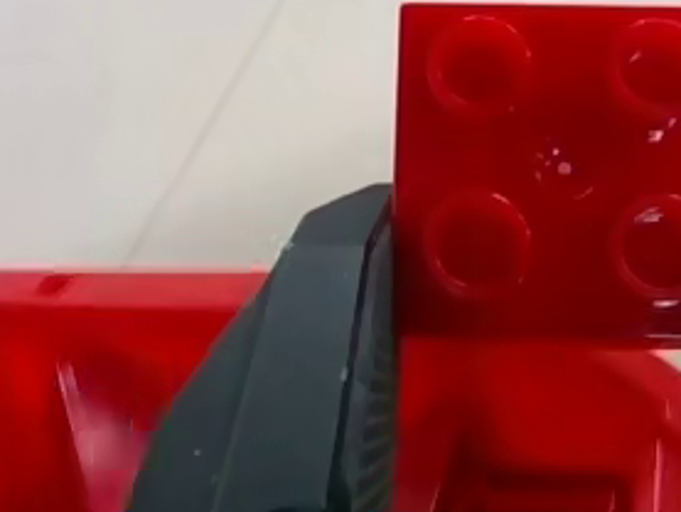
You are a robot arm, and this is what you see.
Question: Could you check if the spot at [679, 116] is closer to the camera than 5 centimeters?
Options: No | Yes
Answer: No

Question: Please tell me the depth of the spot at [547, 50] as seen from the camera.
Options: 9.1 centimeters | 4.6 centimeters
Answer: 9.1 centimeters

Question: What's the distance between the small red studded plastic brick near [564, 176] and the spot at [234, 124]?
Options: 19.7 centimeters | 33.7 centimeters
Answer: 33.7 centimeters

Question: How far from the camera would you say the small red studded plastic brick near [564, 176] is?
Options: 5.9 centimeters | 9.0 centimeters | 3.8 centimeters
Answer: 9.0 centimeters

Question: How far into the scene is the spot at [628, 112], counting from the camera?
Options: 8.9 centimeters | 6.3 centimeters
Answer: 8.9 centimeters

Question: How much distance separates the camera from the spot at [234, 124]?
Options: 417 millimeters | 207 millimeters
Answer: 417 millimeters

